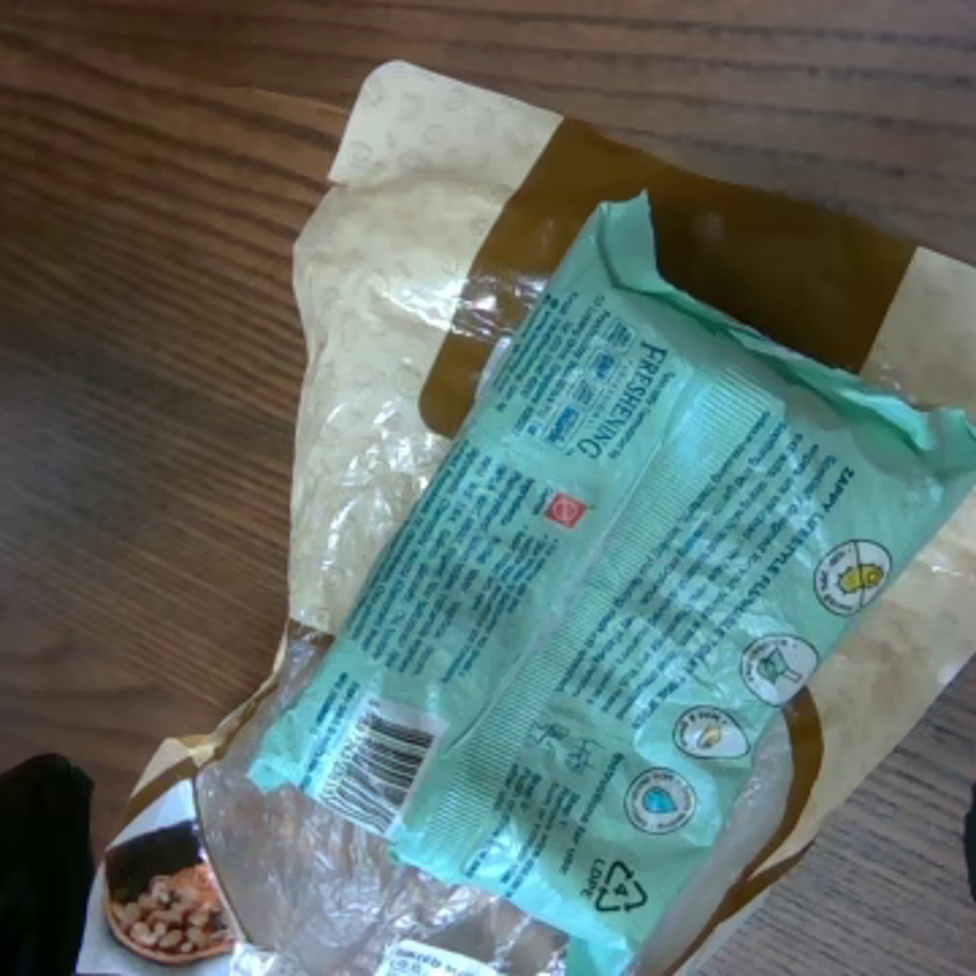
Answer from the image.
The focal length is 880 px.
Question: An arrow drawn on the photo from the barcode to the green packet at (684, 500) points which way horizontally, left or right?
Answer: right

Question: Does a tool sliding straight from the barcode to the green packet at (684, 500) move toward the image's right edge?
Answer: yes

